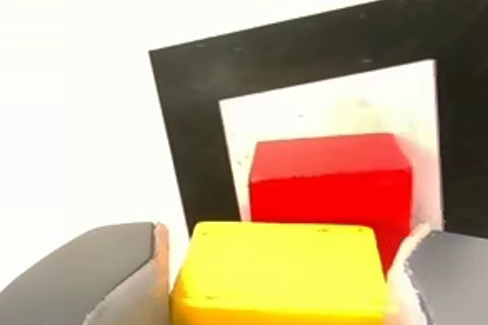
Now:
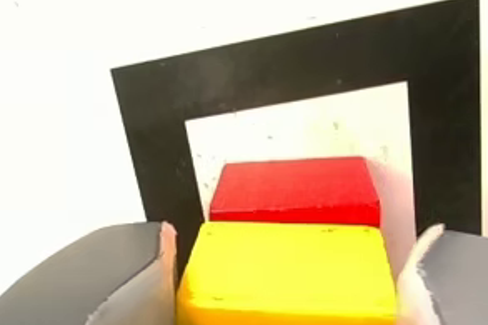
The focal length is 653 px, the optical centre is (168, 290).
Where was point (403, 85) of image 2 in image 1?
[430, 63]
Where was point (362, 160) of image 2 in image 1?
[390, 137]
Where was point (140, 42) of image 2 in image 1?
[177, 25]
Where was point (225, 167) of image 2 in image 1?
[258, 145]
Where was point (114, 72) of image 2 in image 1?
[151, 54]
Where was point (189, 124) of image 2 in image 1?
[222, 103]
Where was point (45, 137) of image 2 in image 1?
[84, 118]
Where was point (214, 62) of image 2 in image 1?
[247, 43]
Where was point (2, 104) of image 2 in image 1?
[43, 86]
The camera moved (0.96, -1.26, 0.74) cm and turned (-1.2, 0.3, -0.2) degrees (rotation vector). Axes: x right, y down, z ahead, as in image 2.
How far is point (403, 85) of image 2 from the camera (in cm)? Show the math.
In image 1: (430, 63)
Lens distortion: small
Corrected for the turn = (430, 63) rotated by (1.2, -0.3, 0.2) degrees = (429, 49)
Parallax in y = 49 - 85 = -36 px
Pixels from centre = 49 - 290 = -241 px
Depth = (focal length * move down - pixels from centre * move ahead) / parallax = (653 * (-1.26) - (-241) * 0.74) / (-36) = (-822.78 - (-178.34)) / (-36) = -644.44 / (-36) = 17.9 cm
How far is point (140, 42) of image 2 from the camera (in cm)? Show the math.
In image 1: (177, 25)
Lens distortion: small
Corrected for the turn = (177, 25) rotated by (1.2, -0.3, 0.2) degrees = (175, 9)
Parallax in x = 175 - 140 = 35 px
Pixels from centre = 175 - 168 = 7 px
Depth = (focal length * move right - pixels from centre * move ahead) / parallax = (653 * 0.96 - 7 * 0.74) / 35 = (626.88 - 5.18) / 35 = 621.7 / 35 = 17.8 cm
